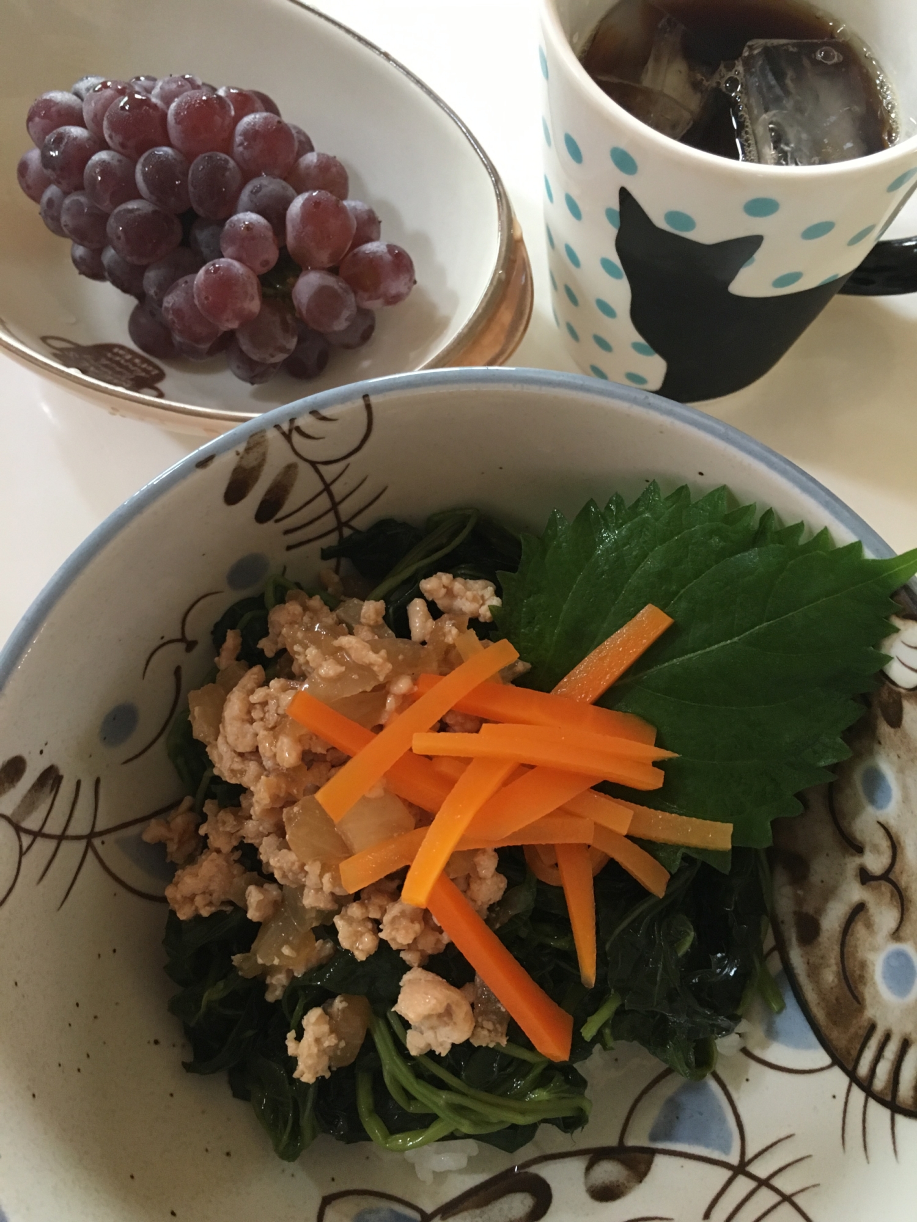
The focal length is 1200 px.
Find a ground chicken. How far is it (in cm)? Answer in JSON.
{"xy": [433, 1013], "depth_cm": 23.4}
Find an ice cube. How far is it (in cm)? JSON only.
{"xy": [804, 101], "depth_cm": 25.8}
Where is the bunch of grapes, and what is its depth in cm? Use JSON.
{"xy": [211, 222], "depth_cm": 29.7}
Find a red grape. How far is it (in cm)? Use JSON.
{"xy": [318, 228], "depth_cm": 28.8}
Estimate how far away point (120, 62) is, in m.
0.349
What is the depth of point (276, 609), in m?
0.258
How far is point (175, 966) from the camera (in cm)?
25.5
